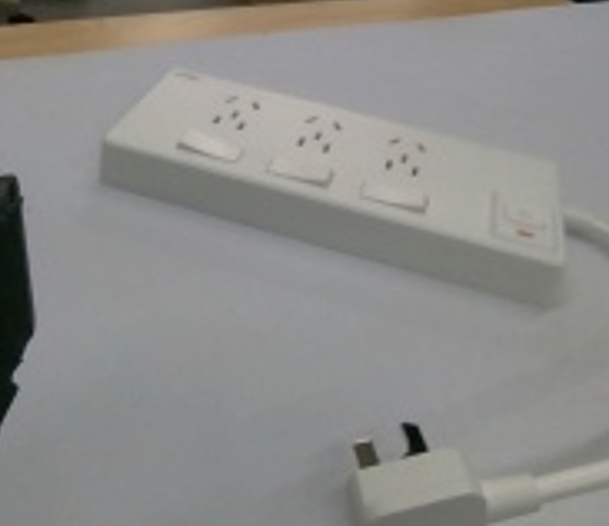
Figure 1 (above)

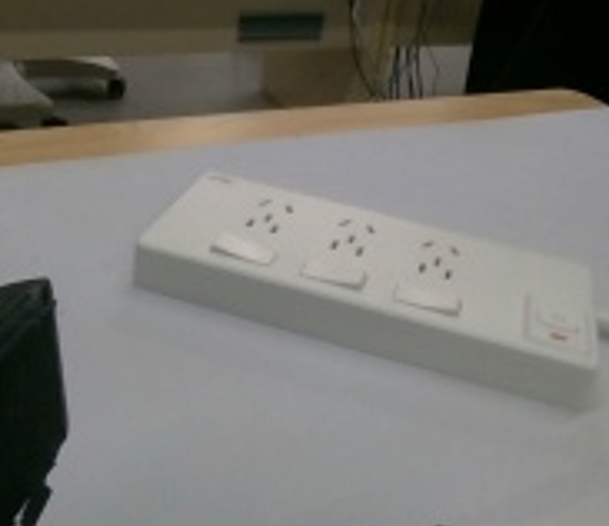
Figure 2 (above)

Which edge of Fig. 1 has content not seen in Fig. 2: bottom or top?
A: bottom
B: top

A

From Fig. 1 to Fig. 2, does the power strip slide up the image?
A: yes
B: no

B

